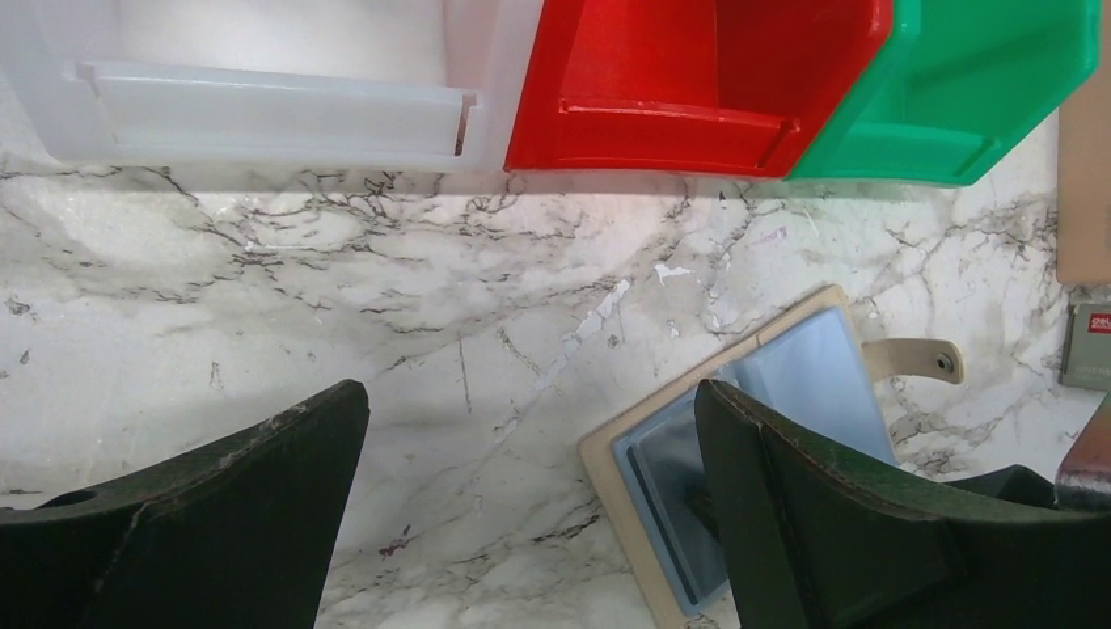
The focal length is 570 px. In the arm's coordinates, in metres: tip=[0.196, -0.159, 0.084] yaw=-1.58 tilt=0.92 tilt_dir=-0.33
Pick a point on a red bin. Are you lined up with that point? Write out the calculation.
Red bin: at (688, 85)
Spot straight below the gripper: (466, 367)
Offset right in the image ≈ 0.096 m
Offset up in the image ≈ 0.118 m
Image right, in the arm's axes = (cos(yaw), sin(yaw)) = (cos(-1.58), sin(-1.58)) = (-0.009, -1.000)
Image up, in the arm's axes = (-sin(yaw), cos(yaw)) = (1.000, -0.009)
Move = offset right × image right + offset up × image up = 0.096 × (-0.009, -1.000) + 0.118 × (1.000, -0.009) = (0.117, -0.097) m
Target = tip + move = (0.196, -0.159) + (0.117, -0.097) = (0.313, -0.256) m
Length of the move = √(0.117² + (-0.097)²) = 0.152 m
Lined up (within 0.02 m)? 0.152 ≥ 0.02, so no
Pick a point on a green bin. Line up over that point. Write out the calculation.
Green bin: at (981, 62)
Spot straight below the gripper: (466, 367)
Offset right in the image ≈ 0.225 m
Offset up in the image ≈ 0.133 m
Image right, in the arm's axes = (cos(yaw), sin(yaw)) = (cos(-1.58), sin(-1.58)) = (-0.009, -1.000)
Image up, in the arm's axes = (-sin(yaw), cos(yaw)) = (1.000, -0.009)
Move = offset right × image right + offset up × image up = 0.225 × (-0.009, -1.000) + 0.133 × (1.000, -0.009) = (0.131, -0.226) m
Target = tip + move = (0.196, -0.159) + (0.131, -0.226) = (0.327, -0.385) m
Length of the move = √(0.131² + (-0.226)²) = 0.261 m
Lined up before moving (within 0.02 m)? 0.261 ≥ 0.02, so no
